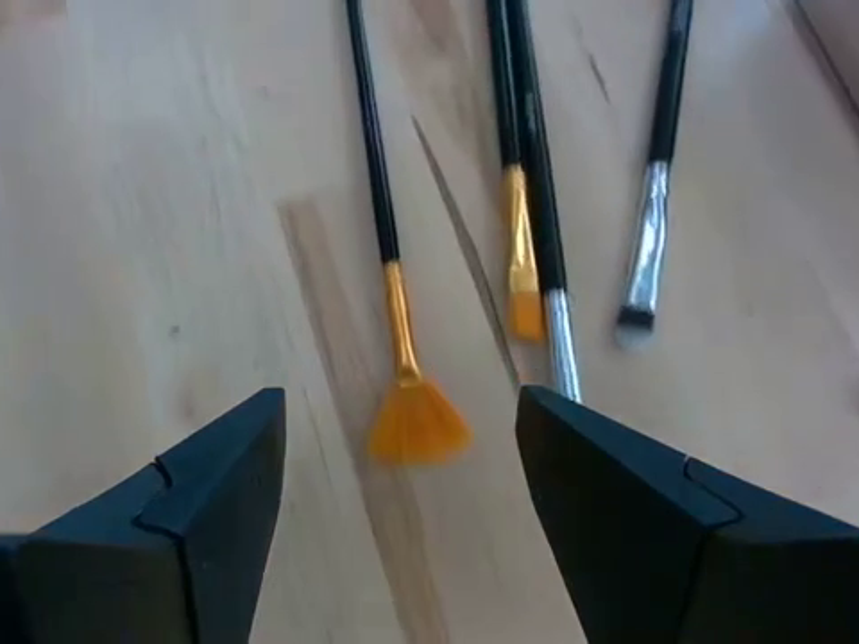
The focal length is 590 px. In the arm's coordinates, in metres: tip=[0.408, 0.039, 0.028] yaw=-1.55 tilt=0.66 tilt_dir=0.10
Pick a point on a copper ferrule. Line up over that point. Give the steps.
Copper ferrule: at (408, 374)
Going straight down, the gripper lands at: (413, 434)
Offset right in the picture ≈ -0.001 m
Offset up in the picture ≈ 0.014 m
Picture right, in the arm's axes = (cos(yaw), sin(yaw)) = (cos(-1.55), sin(-1.55)) = (0.021, -1.000)
Picture up, in the arm's axes = (-sin(yaw), cos(yaw)) = (1.000, 0.021)
Move = offset right × picture right + offset up × picture up = -0.001 × (0.021, -1.000) + 0.014 × (1.000, 0.021) = (0.014, 0.001) m
New position = tip + move = (0.408, 0.039) + (0.014, 0.001) = (0.422, 0.040) m
Length of the move = √(0.014² + 0.001²) = 0.014 m
Lined up to begin with (within 0.02 m)? 0.014 < 0.02, so yes
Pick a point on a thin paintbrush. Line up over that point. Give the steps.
Thin paintbrush: at (535, 152)
Going straight down, the gripper lands at: (413, 434)
Offset right in the picture ≈ 0.036 m
Offset up in the picture ≈ 0.074 m
Picture right, in the arm's axes = (cos(yaw), sin(yaw)) = (cos(-1.55), sin(-1.55)) = (0.021, -1.000)
Picture up, in the arm's axes = (-sin(yaw), cos(yaw)) = (1.000, 0.021)
Move = offset right × picture right + offset up × picture up = 0.036 × (0.021, -1.000) + 0.074 × (1.000, 0.021) = (0.075, -0.034) m
New position = tip + move = (0.408, 0.039) + (0.075, -0.034) = (0.483, 0.005) m
Length of the move = √(0.075² + (-0.034)²) = 0.082 m
Lined up to begin with (within 0.02 m)? 0.082 ≥ 0.02, so no
